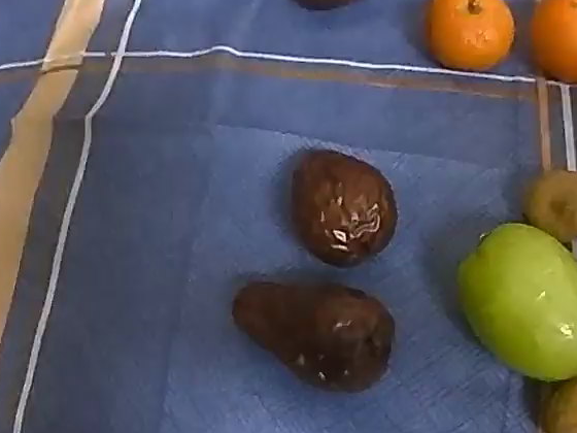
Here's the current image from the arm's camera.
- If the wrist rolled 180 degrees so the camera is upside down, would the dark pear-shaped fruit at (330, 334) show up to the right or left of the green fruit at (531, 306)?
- right
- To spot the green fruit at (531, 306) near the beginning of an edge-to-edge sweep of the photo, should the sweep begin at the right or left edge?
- right
